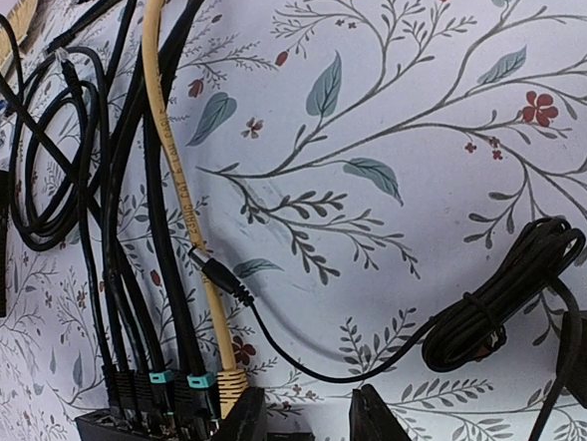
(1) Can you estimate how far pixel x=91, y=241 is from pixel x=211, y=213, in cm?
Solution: 10.0
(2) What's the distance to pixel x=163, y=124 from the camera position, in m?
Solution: 0.134
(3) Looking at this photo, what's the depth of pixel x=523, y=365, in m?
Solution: 0.098
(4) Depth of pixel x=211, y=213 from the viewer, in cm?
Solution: 15.9
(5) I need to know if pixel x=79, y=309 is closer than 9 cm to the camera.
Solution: no
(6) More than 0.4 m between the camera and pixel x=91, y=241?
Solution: no
